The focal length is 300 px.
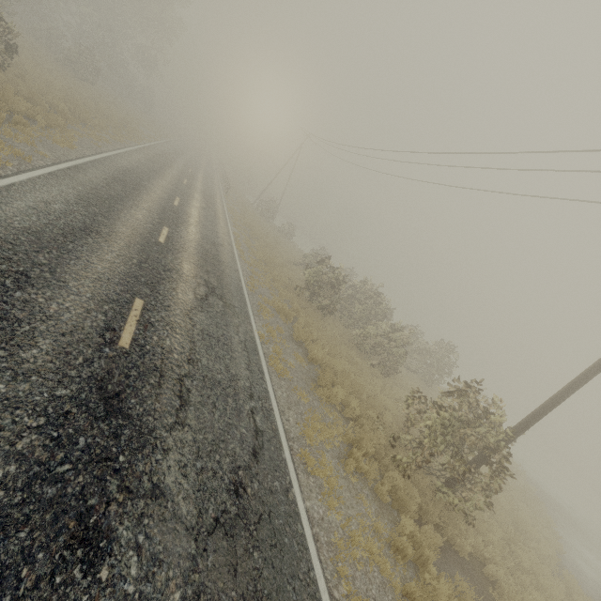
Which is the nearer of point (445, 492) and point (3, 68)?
point (445, 492)

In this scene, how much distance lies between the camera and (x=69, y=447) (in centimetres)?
357

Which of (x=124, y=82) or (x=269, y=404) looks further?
(x=124, y=82)

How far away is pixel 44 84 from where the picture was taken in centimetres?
1711

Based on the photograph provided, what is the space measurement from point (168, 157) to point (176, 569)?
2918 centimetres

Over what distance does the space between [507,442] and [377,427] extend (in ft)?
11.8

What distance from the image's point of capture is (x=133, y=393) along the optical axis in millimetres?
4762

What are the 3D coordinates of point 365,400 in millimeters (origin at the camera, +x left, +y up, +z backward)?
(-2599, -3983, -11969)

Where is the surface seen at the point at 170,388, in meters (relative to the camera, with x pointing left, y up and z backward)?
(2.32, -1.57, -5.37)

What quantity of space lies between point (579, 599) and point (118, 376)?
15.3 meters

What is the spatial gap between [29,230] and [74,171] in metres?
5.53

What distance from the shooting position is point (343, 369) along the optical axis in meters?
12.3

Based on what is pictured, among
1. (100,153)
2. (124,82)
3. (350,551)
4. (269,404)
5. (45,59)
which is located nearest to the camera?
(350,551)

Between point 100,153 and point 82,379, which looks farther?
point 100,153

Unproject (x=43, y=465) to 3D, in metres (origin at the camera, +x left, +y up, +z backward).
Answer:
(2.80, -1.80, -3.28)

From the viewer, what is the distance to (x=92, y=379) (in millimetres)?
4473

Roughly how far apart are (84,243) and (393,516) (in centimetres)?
994

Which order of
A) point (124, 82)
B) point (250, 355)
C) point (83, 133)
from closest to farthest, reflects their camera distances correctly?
1. point (250, 355)
2. point (83, 133)
3. point (124, 82)

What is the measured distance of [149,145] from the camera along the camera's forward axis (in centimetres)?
2509

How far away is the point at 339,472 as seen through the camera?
23.6 ft
